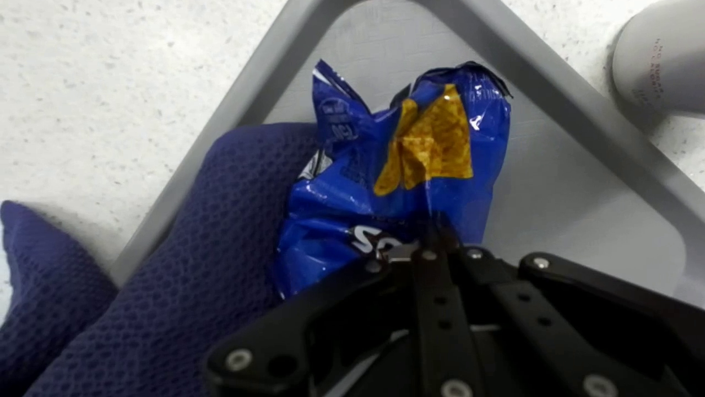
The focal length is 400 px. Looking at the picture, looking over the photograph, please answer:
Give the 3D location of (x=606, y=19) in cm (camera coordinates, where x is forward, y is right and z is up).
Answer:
(20.8, 12.9, 9.0)

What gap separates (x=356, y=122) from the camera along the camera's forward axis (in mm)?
158

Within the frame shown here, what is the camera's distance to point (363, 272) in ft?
0.384

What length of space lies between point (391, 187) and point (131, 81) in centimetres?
14.3

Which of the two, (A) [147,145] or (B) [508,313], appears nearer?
(B) [508,313]

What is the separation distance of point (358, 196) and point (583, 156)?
143 millimetres

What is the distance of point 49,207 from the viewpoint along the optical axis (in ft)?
0.710

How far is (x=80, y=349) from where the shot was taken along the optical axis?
163mm

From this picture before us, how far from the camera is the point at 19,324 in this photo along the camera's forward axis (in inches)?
7.07

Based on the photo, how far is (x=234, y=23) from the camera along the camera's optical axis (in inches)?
7.74

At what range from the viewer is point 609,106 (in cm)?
20.3

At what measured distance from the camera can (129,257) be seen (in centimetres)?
20.8

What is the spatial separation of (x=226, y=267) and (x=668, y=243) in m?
0.256

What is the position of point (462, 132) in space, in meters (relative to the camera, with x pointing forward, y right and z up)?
(0.151, 0.040, 0.023)

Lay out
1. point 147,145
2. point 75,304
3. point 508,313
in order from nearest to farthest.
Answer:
point 508,313, point 75,304, point 147,145

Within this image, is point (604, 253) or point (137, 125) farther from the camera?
point (604, 253)

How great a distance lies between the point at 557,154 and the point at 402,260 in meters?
0.146

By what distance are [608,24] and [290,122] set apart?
172 millimetres

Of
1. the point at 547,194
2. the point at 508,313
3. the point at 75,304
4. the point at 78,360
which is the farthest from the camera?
the point at 547,194

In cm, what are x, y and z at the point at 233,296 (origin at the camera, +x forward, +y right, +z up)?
(17.8, -5.4, -4.5)

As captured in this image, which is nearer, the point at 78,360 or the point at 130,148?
the point at 78,360

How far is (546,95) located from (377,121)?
10.6cm

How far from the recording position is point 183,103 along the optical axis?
20.5 cm
